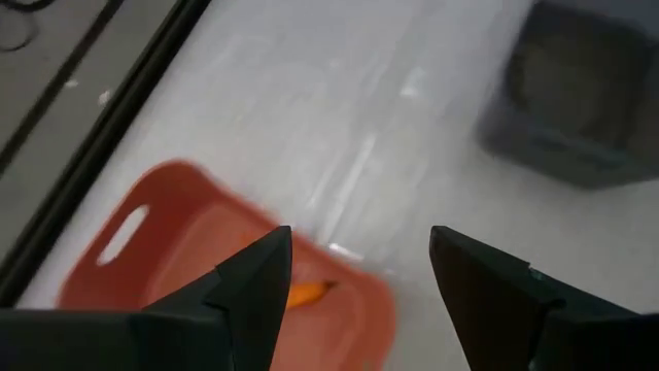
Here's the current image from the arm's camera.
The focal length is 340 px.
how far sideways is the carrot stick at (307, 295) from the tool tip
(Unit: centimeters) Use signs: + is right.
-3.1
how far sideways is the terracotta basket at (206, 257) from the tool tip
(Unit: centimeters) Count right as positive.
-12.3
In the wrist camera's image, what's the vertical gap between the terracotta basket at (206, 257) and the gripper's pointing direction, in centimeters? Count up as positive.
-10.3
Distance the end effector must still advance to draw level with the terracotta basket at (206, 257), in centimeters?
16.1
Given the wrist camera frame, should the end effector be moved up or down to point directly at the carrot stick at (307, 295)?
down
